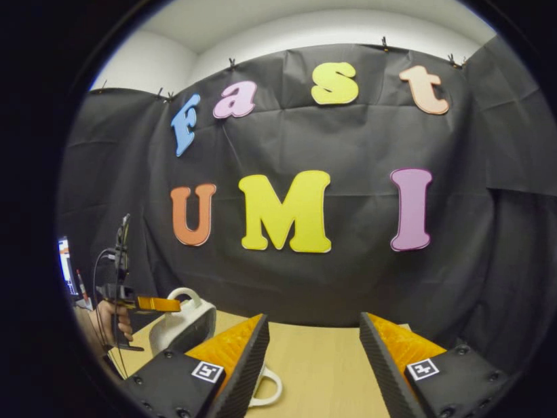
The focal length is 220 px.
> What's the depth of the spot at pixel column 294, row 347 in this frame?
~0.641 m
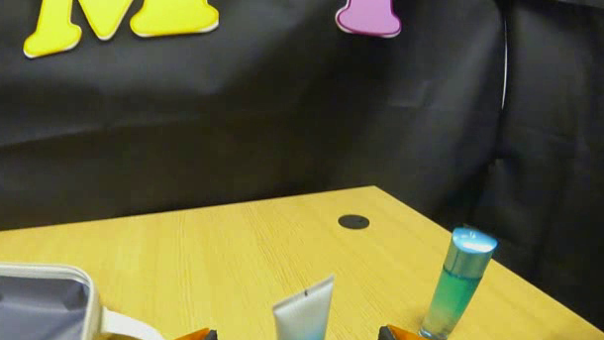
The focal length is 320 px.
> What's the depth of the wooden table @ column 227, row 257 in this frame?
~0.399 m
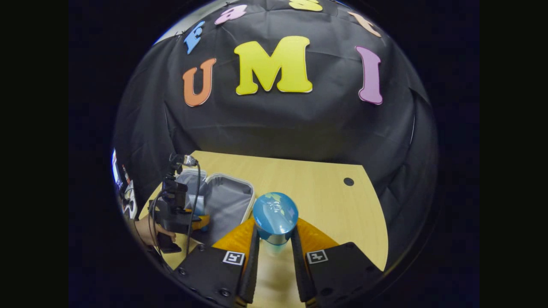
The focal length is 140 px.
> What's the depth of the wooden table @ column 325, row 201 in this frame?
~0.455 m
